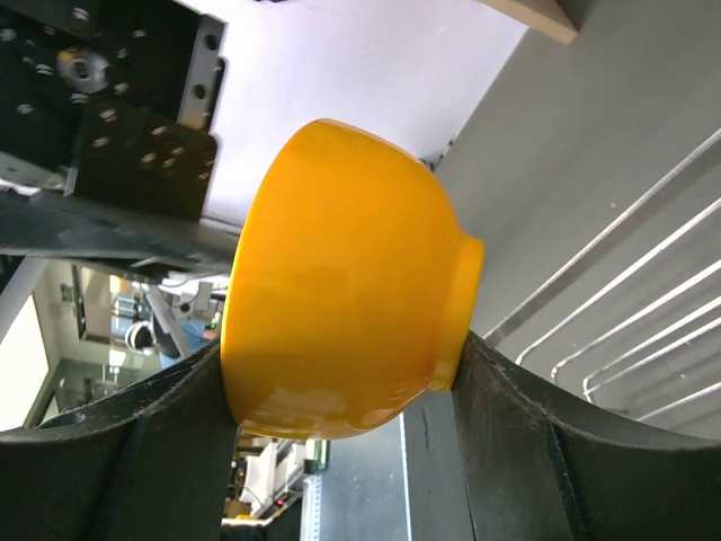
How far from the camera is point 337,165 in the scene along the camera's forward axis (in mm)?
117

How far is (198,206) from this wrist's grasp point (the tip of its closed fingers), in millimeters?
90

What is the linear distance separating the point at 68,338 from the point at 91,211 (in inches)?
205.17

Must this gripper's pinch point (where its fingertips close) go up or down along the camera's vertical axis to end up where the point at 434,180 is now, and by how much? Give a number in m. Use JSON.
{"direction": "up", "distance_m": 0.048}

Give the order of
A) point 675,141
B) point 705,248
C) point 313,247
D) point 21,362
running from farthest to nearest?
point 21,362
point 675,141
point 705,248
point 313,247

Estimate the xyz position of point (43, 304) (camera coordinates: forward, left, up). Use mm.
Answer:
(4256, 3092, -298)

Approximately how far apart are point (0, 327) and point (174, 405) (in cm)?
457.2

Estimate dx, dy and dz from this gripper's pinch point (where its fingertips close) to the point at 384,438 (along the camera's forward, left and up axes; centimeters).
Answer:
(50.0, -3.9, -22.3)

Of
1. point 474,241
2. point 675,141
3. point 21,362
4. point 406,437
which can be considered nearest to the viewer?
point 474,241

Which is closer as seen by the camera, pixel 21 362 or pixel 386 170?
pixel 386 170

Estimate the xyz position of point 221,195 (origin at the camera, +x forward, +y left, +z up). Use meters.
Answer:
(0.880, 0.278, 0.157)

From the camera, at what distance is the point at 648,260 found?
0.320 metres

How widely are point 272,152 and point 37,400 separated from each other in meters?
4.910

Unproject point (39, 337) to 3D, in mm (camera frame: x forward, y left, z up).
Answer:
(4297, 3156, -623)

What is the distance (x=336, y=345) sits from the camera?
0.111m

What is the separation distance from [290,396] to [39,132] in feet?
0.421

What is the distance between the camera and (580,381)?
0.353 m

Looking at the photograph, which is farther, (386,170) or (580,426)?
(386,170)

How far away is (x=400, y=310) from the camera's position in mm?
114

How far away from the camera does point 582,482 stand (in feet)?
0.192

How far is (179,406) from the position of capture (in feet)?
0.281

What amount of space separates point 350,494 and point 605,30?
70.9 cm

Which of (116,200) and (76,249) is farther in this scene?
(116,200)

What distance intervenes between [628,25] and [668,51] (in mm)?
67

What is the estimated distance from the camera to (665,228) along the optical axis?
1.030 feet

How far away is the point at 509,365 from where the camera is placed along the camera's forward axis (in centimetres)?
10.6

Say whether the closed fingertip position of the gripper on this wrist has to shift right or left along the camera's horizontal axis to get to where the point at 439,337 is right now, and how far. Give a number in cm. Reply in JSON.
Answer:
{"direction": "right", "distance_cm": 2.5}
